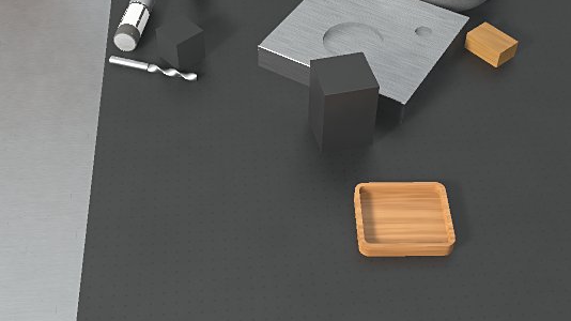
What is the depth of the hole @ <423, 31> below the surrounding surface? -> 0.4 cm
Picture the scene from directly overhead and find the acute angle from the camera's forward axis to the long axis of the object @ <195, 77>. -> 73 deg
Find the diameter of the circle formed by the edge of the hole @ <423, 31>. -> 1.5 cm
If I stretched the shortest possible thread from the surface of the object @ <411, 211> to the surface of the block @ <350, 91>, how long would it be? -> 4.6 cm
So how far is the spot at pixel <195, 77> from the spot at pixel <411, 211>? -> 22.4 cm
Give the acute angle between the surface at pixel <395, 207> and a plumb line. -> 90 deg
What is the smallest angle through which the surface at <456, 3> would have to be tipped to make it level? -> 69 deg
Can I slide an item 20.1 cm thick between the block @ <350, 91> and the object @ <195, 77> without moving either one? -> No
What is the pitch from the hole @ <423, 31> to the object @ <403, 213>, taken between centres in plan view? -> 19.8 cm
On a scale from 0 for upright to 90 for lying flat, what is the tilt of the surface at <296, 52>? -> 90 deg
